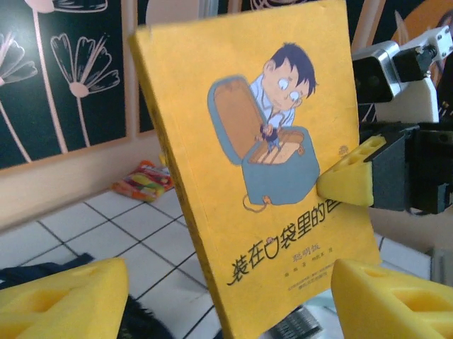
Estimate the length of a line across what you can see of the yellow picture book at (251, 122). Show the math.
Actual size ≈ 20.8 cm
Edges: (236, 15), (281, 319)
Size in pixels = √((281 - 236)² + (319 - 15)²) = 307 px
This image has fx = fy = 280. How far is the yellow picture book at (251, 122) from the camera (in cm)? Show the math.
Distance = focal length · actual size / size in pixels = 280 · 20.8 / 307 = 19.0 cm
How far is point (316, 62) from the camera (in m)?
0.19
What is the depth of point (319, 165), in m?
0.20
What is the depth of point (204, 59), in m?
0.16
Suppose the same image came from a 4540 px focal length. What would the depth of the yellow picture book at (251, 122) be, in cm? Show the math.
Distance = focal length · actual size / size in pixels = 4540 · 20.8 / 307 = 307.6 cm
